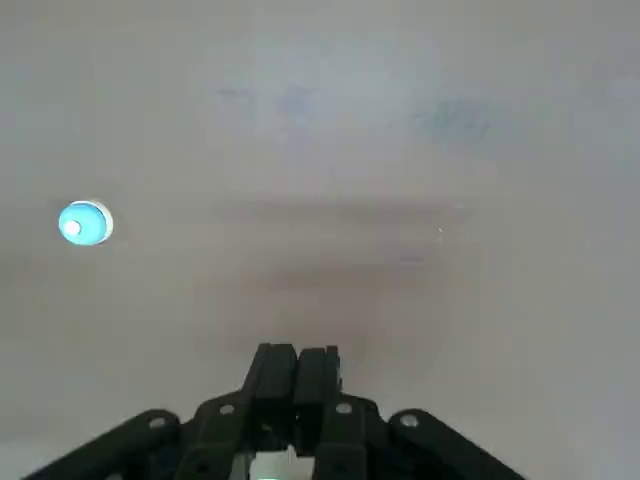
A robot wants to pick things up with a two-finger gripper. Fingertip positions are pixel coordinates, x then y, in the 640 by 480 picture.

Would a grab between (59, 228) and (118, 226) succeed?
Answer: Yes

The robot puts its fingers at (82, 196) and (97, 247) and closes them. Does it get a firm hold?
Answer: Yes

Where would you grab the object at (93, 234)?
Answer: [[74, 195], [101, 249]]

